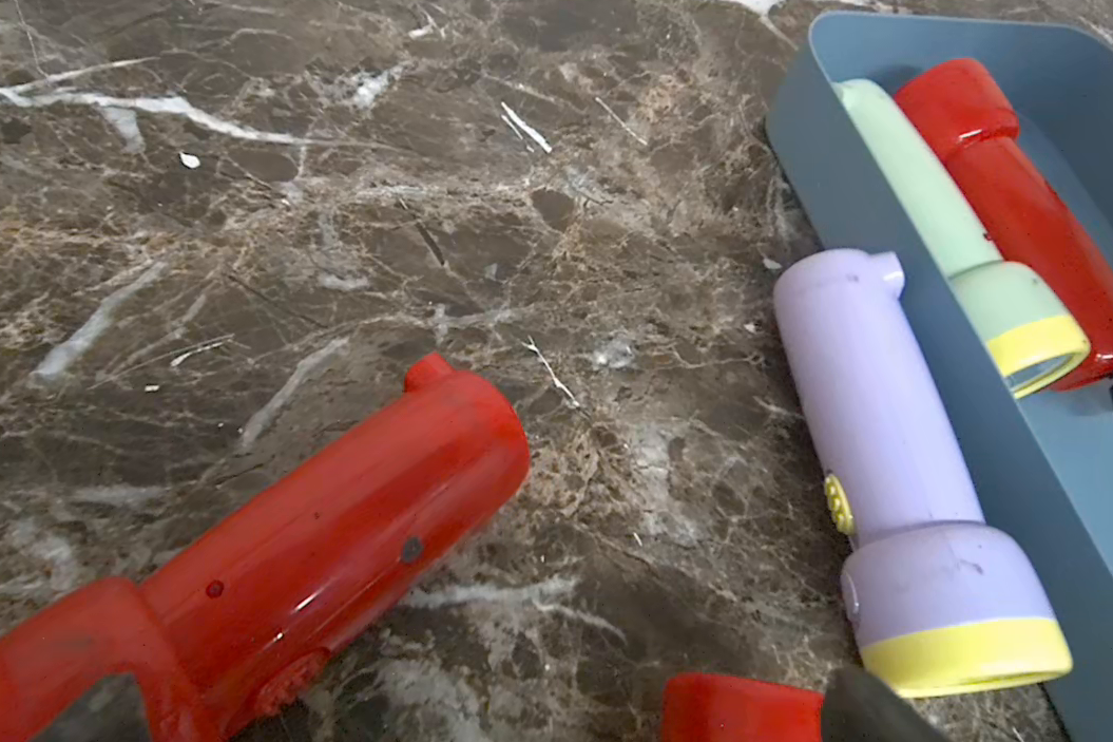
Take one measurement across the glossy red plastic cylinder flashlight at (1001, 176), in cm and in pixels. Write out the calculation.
True size ≈ 12.3 cm
Edge pixels: (940, 65), (1111, 376)
Size in pixels = √((1111 − 940)² + (376 − 65)²) = 355 px
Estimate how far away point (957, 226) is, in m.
0.240
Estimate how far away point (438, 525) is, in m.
0.160
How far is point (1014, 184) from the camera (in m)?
0.265
